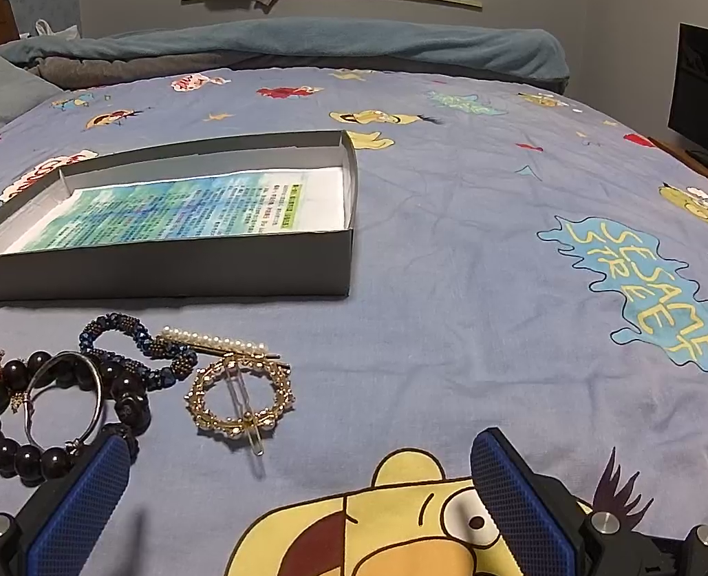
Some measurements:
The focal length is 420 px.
The distance from the camera to the spot at [523, 190] is 354 millimetres.
The depth gap between the spot at [482, 515] and the farther spot at [467, 223] is 170 millimetres.
Of the spot at [146, 304] and the spot at [316, 25], nearest the camera position is the spot at [146, 304].
Measured from the camera, the farther of the spot at [371, 418] and the spot at [231, 302] is the spot at [231, 302].
The distance separating the spot at [482, 515] and the spot at [523, 190] is roughly 305 millimetres.
